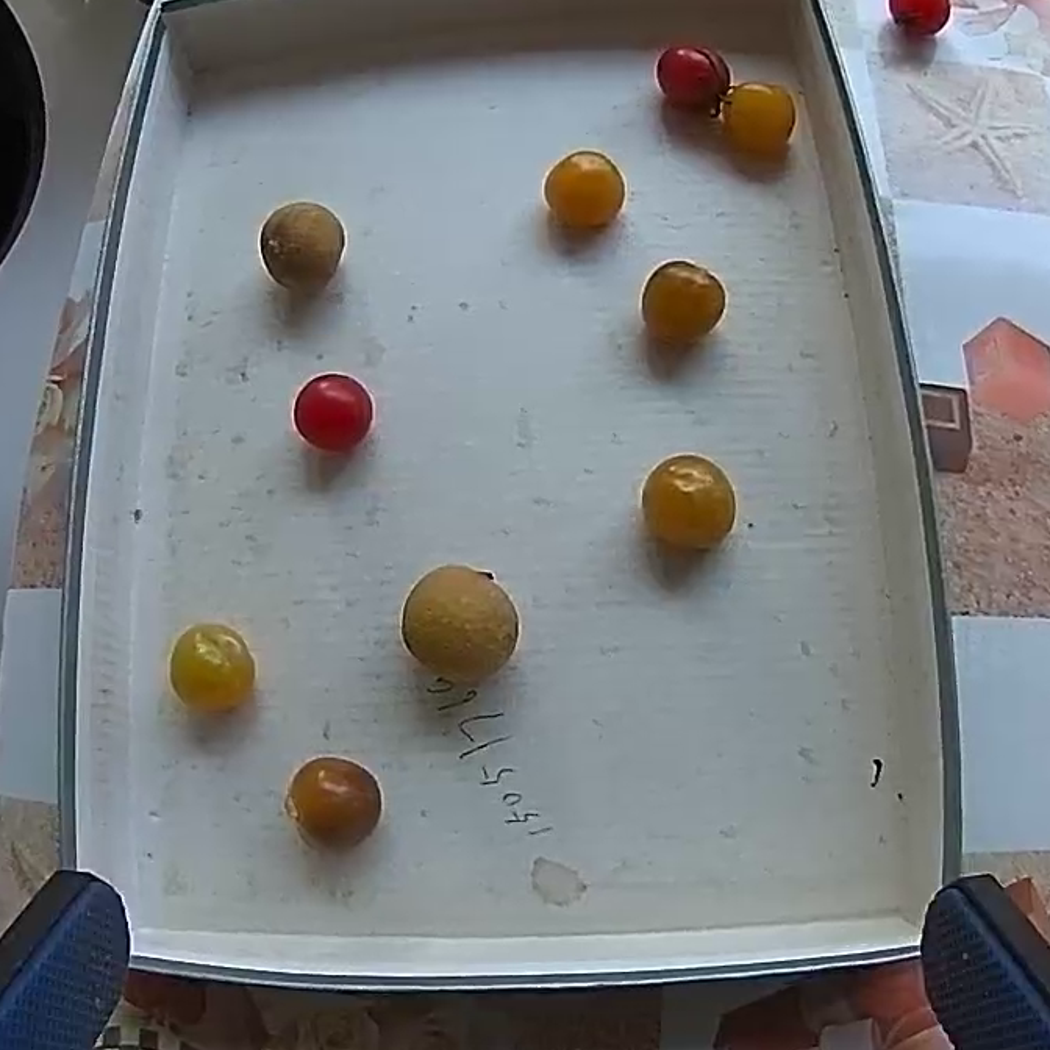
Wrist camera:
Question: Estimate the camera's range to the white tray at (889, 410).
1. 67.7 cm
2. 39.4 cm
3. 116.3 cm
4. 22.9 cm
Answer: 4.

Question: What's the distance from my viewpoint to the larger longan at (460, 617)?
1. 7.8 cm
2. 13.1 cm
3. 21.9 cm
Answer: 3.

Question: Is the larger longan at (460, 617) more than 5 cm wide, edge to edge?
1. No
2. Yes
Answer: 1.

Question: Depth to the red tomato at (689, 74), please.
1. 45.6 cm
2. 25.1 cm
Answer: 2.

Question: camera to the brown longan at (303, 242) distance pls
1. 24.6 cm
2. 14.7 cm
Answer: 1.

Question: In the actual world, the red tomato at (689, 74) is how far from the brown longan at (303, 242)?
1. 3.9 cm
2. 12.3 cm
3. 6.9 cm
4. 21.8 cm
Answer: 2.

